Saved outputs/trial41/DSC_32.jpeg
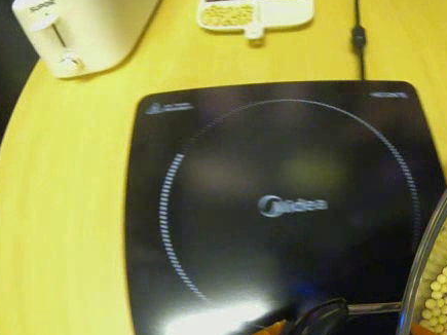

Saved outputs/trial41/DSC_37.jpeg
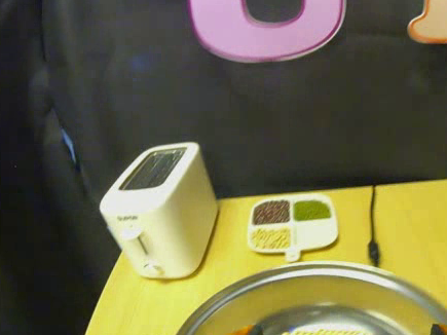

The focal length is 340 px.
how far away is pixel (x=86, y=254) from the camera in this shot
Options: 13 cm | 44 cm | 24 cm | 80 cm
80 cm
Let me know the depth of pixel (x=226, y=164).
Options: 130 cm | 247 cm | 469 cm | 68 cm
68 cm
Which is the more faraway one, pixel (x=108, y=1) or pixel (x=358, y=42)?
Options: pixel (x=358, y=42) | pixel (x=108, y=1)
pixel (x=108, y=1)
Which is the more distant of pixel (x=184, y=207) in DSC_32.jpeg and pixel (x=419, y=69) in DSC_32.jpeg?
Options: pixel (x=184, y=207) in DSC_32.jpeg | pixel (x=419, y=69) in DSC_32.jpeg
pixel (x=419, y=69) in DSC_32.jpeg
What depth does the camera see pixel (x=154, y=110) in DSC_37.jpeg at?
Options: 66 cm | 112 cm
66 cm
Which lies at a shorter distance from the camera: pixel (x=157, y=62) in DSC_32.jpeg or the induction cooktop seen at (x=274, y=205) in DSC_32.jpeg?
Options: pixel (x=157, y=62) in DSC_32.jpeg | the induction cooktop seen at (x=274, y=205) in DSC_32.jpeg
the induction cooktop seen at (x=274, y=205) in DSC_32.jpeg
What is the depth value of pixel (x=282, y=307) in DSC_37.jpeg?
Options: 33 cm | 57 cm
33 cm
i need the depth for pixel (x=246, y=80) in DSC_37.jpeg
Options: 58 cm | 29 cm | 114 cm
58 cm
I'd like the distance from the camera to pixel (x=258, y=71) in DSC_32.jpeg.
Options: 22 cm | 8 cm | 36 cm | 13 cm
36 cm
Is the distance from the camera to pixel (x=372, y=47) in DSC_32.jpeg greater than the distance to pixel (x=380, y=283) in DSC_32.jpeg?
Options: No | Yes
Yes
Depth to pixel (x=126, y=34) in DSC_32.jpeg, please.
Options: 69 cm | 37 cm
37 cm
